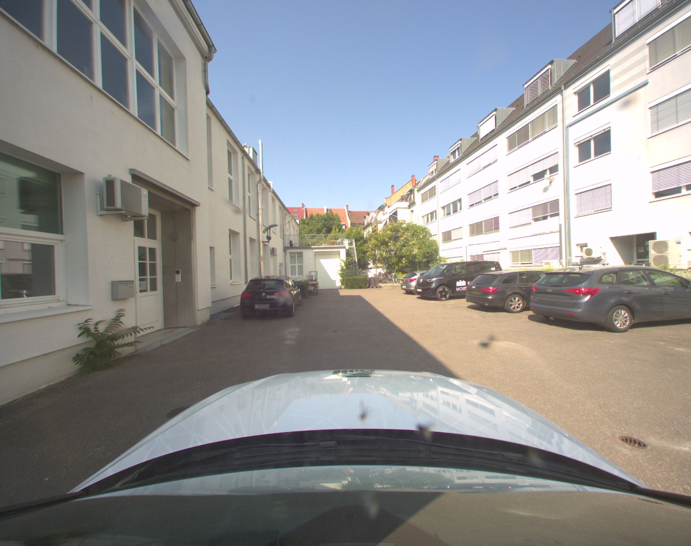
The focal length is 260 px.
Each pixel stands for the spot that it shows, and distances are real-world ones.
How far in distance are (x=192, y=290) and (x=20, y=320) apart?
4189 mm

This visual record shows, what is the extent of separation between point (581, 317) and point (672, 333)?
173 cm

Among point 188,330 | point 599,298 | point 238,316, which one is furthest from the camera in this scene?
point 238,316

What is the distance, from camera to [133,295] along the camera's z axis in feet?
15.9

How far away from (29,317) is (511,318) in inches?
403

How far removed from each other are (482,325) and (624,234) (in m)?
13.0

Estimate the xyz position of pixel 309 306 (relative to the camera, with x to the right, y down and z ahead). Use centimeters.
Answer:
(-183, 155, 1164)

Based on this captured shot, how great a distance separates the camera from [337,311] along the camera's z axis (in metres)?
9.94

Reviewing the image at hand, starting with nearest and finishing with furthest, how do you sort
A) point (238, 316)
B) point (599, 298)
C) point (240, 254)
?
1. point (599, 298)
2. point (238, 316)
3. point (240, 254)

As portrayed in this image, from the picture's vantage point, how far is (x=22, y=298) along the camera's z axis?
3580mm

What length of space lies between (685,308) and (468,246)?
68.6 feet

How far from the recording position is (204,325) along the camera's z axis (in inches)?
302

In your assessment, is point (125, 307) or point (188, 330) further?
point (188, 330)

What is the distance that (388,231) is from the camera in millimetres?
31204

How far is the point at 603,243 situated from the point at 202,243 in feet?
64.9

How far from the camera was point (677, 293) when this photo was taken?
609 centimetres

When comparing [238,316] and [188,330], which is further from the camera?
[238,316]

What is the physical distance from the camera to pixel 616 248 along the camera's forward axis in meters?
14.3

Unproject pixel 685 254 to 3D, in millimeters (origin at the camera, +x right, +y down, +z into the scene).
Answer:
(14446, -715, 11145)

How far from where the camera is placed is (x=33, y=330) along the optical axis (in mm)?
3357

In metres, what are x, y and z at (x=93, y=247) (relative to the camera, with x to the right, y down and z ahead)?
(-4.18, -0.39, 4.21)

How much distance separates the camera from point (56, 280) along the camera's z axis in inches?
161

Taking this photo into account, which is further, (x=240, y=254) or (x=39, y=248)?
(x=240, y=254)
